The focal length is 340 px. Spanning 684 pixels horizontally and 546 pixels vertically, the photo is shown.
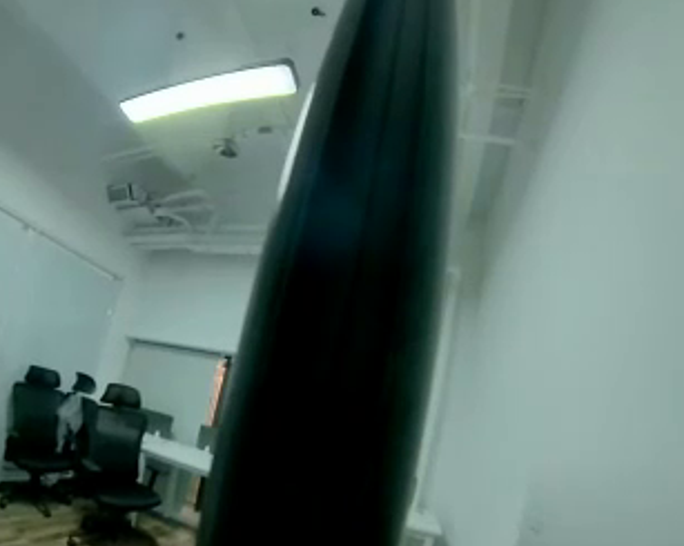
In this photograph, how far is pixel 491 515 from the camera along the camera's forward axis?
48.32 inches

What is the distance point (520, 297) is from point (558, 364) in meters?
0.709

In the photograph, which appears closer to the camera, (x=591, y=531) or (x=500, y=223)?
(x=591, y=531)

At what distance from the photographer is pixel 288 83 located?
1778 mm

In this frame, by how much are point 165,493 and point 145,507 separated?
36.34 inches

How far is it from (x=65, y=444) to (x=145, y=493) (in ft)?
4.010

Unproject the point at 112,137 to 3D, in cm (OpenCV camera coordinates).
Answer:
(-238.4, -162.0, 326.6)

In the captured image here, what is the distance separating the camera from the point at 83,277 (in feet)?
9.802

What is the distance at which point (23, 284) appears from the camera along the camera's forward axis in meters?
2.323

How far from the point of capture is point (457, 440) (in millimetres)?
2354

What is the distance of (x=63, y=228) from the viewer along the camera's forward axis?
2.772 m

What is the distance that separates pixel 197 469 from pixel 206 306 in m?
1.795

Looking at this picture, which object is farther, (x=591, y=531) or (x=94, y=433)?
(x=94, y=433)

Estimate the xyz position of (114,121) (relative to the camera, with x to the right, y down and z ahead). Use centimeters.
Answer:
(-232.0, -176.7, 321.4)

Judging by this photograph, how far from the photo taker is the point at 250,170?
11.262 ft

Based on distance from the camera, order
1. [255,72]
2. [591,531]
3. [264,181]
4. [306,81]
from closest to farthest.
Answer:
1. [591,531]
2. [255,72]
3. [306,81]
4. [264,181]

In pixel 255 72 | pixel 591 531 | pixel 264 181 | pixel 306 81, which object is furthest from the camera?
pixel 264 181

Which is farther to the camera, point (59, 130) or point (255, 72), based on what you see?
point (59, 130)

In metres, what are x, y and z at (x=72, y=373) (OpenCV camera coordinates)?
(-2.769, 0.848, 2.719)

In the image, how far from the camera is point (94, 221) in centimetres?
314.3

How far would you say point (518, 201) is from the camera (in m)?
2.148

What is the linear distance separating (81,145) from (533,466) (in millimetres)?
4334

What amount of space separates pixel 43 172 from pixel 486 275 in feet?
13.263
